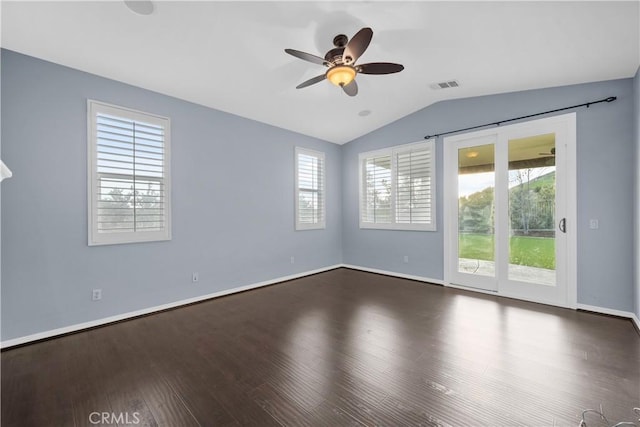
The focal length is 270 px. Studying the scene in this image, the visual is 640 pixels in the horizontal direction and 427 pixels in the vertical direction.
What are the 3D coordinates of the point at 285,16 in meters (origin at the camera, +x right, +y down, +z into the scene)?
(-0.31, -1.79, 2.45)

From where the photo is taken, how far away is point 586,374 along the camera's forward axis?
207cm

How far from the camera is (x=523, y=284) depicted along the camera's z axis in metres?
3.82

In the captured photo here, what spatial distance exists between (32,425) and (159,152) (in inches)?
112

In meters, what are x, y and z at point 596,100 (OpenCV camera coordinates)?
(3.36, -1.37, 3.29)

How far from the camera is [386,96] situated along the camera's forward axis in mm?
4184

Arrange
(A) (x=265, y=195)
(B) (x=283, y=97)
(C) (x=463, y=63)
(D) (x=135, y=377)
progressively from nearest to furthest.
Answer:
(D) (x=135, y=377) → (C) (x=463, y=63) → (B) (x=283, y=97) → (A) (x=265, y=195)

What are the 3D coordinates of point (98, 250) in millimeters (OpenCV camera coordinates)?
(-2508, 419, 3059)

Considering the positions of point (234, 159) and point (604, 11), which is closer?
point (604, 11)

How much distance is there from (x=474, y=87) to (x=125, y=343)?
5.29 metres

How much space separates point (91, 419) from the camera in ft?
5.47

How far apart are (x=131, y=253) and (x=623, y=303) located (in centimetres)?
588

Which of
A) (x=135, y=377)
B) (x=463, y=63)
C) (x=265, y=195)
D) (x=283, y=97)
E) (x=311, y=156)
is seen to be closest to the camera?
(x=135, y=377)

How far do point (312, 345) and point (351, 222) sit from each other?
12.3 ft

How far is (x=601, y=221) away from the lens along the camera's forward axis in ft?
10.8

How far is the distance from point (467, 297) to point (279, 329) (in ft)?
9.15

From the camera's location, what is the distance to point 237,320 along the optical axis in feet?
10.5

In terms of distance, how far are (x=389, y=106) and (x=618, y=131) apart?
9.33 feet

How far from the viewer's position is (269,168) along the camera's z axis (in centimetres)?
482

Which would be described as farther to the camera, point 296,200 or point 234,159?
point 296,200

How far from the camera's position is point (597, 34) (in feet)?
8.11

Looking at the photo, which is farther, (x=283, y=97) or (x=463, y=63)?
(x=283, y=97)

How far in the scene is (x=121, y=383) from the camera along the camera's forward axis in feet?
6.62
